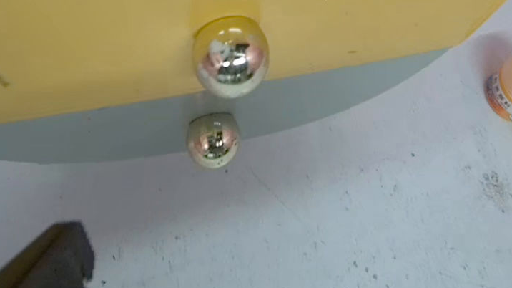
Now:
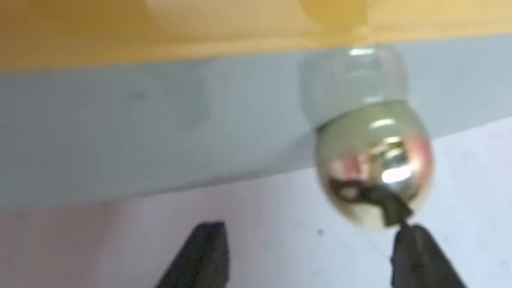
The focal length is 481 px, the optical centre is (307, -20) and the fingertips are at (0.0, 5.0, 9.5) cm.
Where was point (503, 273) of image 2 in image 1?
[344, 197]
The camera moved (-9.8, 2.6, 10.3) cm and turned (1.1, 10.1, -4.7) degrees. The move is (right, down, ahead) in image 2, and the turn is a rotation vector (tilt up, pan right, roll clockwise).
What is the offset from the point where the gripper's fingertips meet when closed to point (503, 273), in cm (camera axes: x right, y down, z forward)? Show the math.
In image 1: (344, 197)
Lens distortion: small
Corrected for the turn = (344, 197) rotated by (-1.1, -10.1, 4.7) degrees = (240, 208)
Disparity in x = 240 - 503 = -263 px
Pixels from centre = 240 - 307 = -67 px
Depth = (focal length × move right - pixels from centre × move ahead) / disparity = (481 × (-9.8) - (-67) × 10.3) / (-263) = (-4713.8 - (-690.1)) / (-263) = -4023.7 / (-263) = 15.3 cm
Right of the camera ≈ 6.2 cm
Down from the camera ≈ 8.7 cm
Offset = (right, down, depth) - fingertips = (6.2, 8.7, 15.3) - (0.0, 5.0, 9.5) = (6.2, 3.7, 5.8) cm
Between the fingers? no
